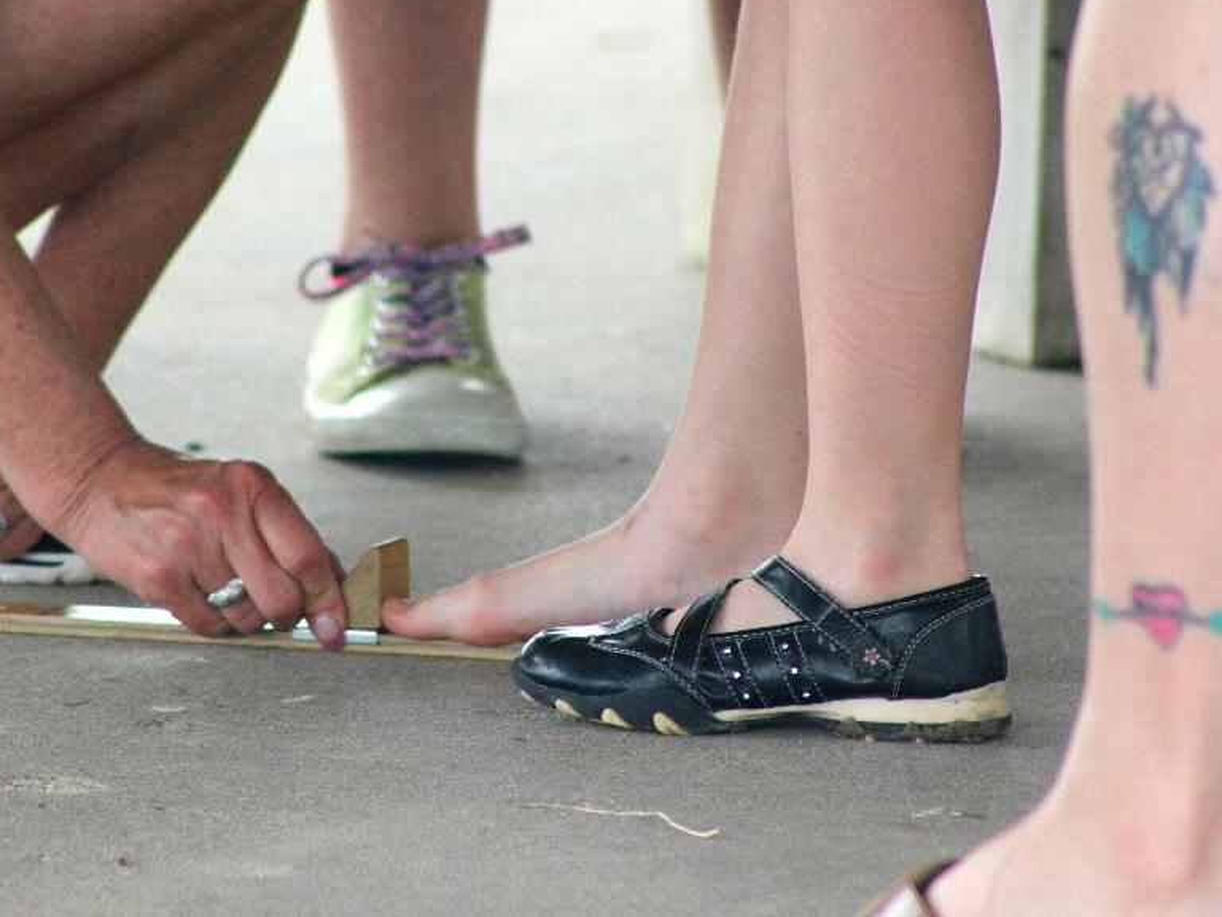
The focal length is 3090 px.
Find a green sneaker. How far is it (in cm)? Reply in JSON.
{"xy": [411, 354], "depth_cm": 174.3}
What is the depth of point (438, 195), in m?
1.78
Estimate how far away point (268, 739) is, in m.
1.28
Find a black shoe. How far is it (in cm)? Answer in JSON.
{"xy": [788, 666], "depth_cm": 125.6}
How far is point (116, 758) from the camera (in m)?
1.26
